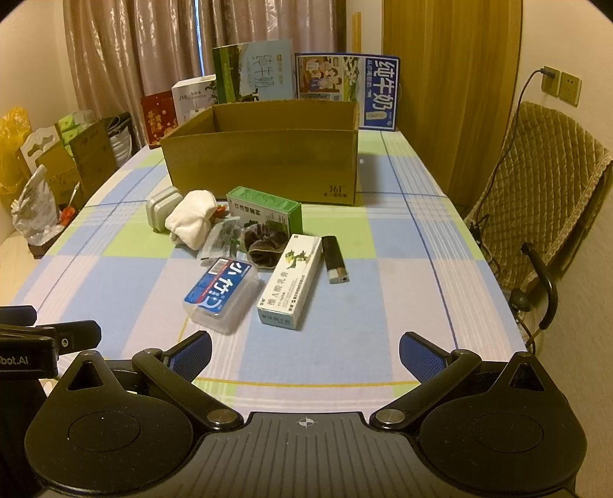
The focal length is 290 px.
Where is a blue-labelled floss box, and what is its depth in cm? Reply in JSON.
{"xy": [222, 294], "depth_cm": 29.2}
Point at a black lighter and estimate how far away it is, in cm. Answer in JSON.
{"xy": [335, 258], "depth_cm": 36.1}
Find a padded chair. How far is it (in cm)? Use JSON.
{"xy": [544, 192], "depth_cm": 57.8}
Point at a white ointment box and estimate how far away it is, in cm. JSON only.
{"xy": [293, 282], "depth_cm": 30.9}
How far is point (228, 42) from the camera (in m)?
1.214
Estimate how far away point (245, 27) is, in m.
1.162
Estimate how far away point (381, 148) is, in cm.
64.7
